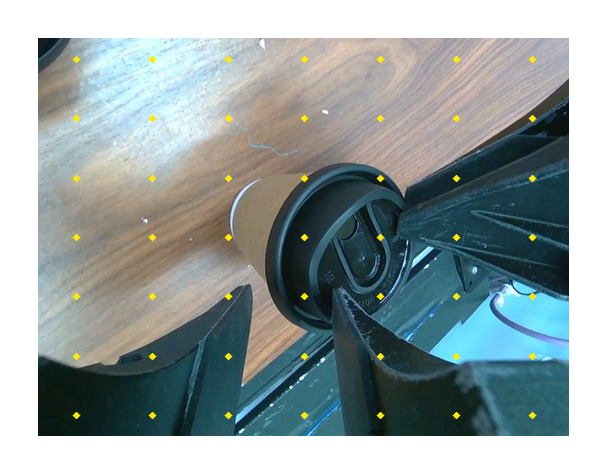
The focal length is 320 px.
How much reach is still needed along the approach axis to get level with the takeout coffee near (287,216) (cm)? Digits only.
2.3
